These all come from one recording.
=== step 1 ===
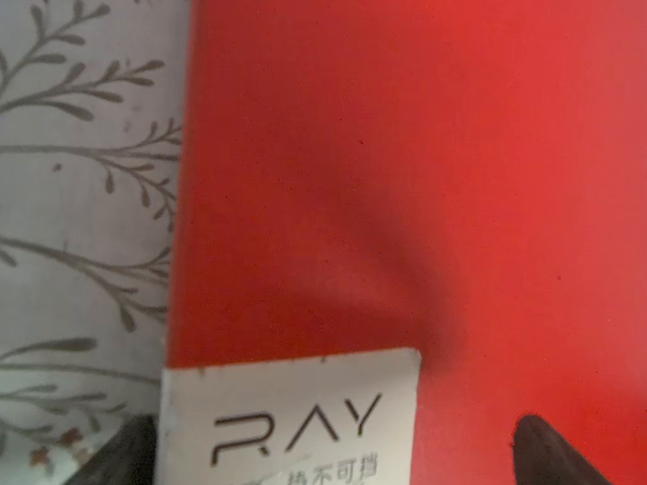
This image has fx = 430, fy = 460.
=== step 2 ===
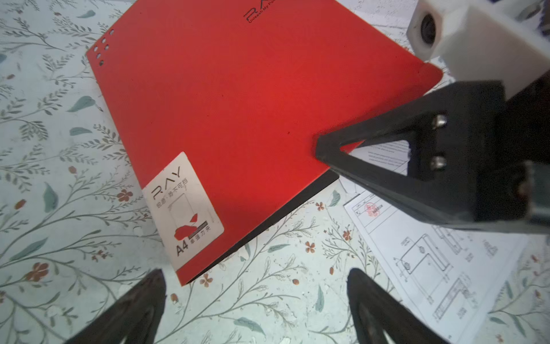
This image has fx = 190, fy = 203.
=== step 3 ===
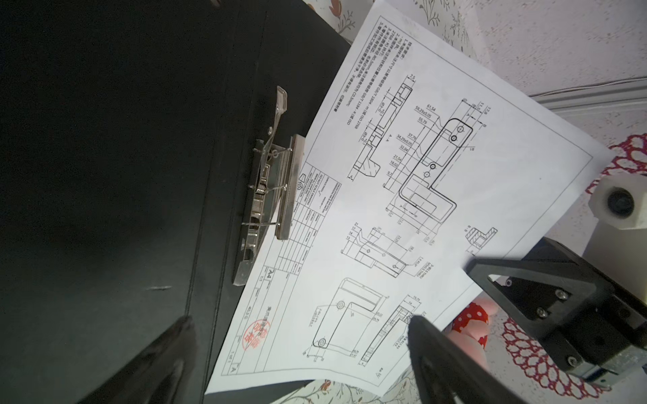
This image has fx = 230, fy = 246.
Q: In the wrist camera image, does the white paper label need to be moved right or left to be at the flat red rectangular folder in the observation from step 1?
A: right
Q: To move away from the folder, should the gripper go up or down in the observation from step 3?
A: down
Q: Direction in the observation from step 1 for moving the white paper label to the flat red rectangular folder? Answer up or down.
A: up
